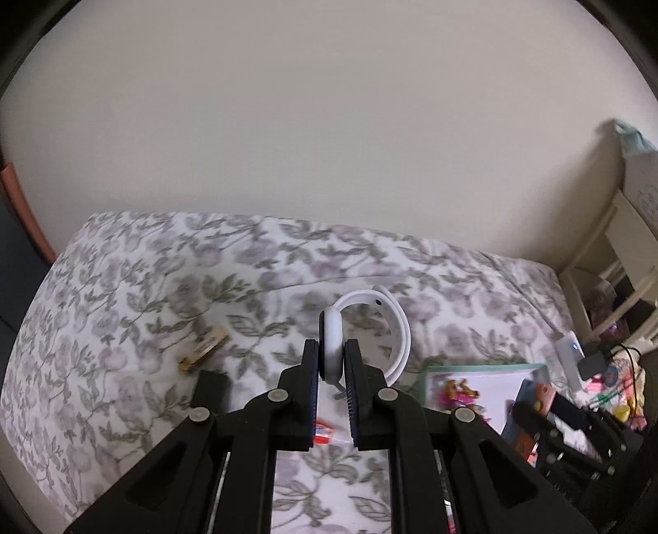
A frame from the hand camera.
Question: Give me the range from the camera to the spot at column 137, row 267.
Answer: 0.380 meters

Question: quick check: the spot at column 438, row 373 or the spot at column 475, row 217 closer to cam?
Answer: the spot at column 438, row 373

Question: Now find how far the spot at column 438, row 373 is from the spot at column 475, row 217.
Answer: 0.311 meters

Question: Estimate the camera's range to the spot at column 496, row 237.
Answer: 0.442 meters

